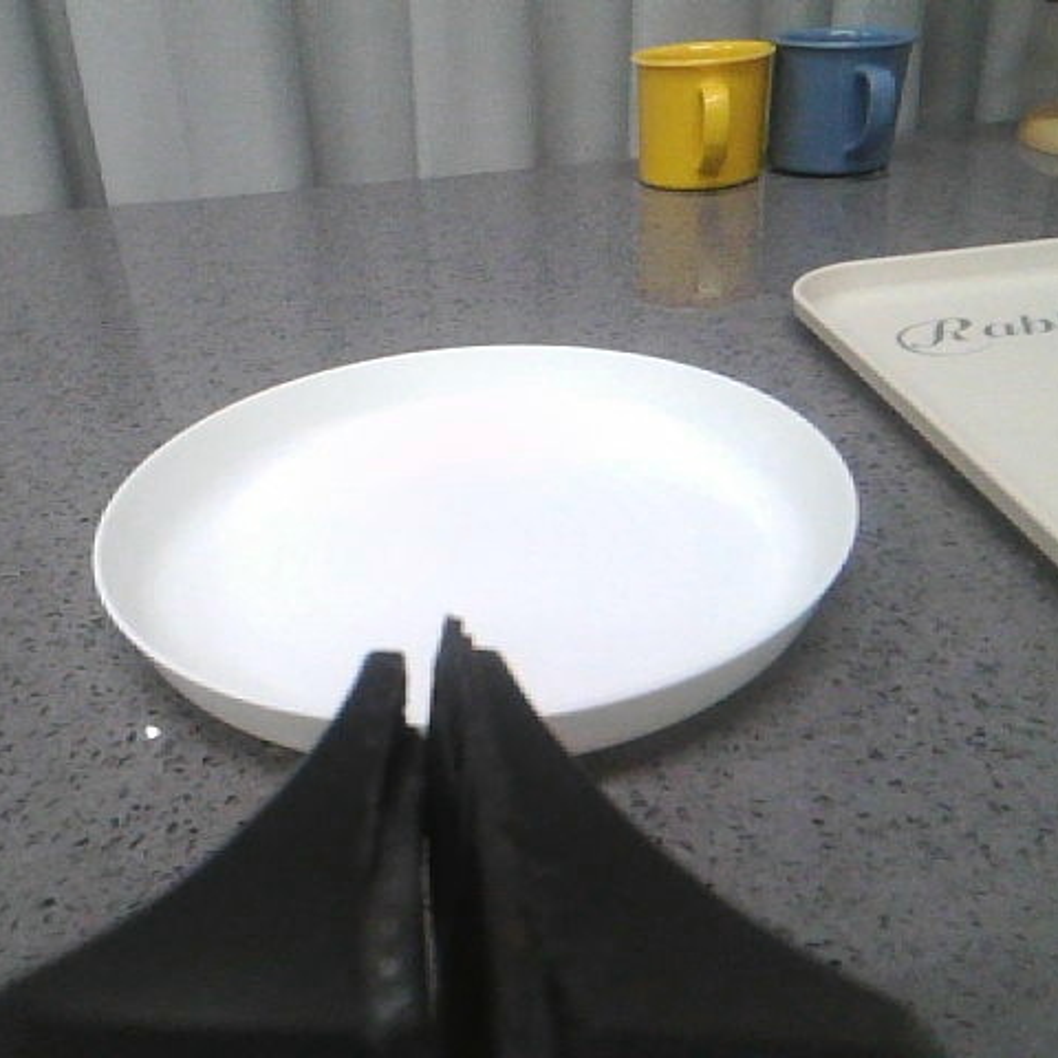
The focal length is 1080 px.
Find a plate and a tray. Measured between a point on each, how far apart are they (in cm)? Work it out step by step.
Plate: pixel (629, 519), depth ≈ 28.7 cm
Tray: pixel (1001, 347), depth ≈ 36.1 cm
Gap in the image plane ≈ 14.6 cm
Depth gap = 36.1 - 28.7 = 7.4 cm
Distance = √(gap in the image plane² + depth gap²) = √(14.6² + 7.4²) = 16.4 cm
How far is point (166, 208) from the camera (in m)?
0.681
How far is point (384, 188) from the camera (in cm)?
68.0
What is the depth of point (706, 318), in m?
0.422
